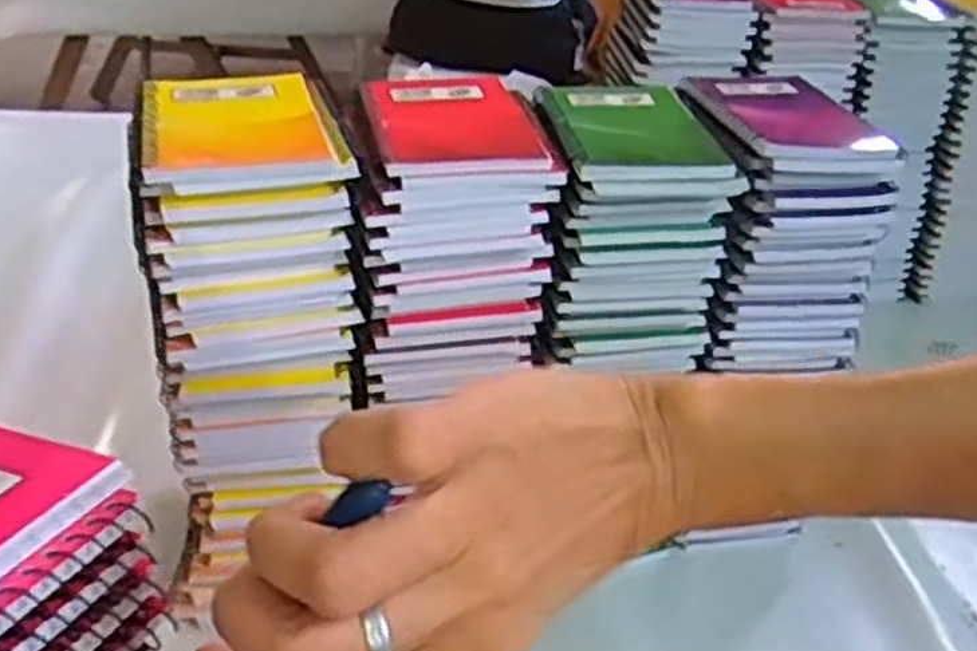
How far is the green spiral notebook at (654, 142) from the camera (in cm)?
55.6
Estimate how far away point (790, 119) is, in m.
0.58
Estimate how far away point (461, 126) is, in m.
0.53
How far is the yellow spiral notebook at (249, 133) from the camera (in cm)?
50.1
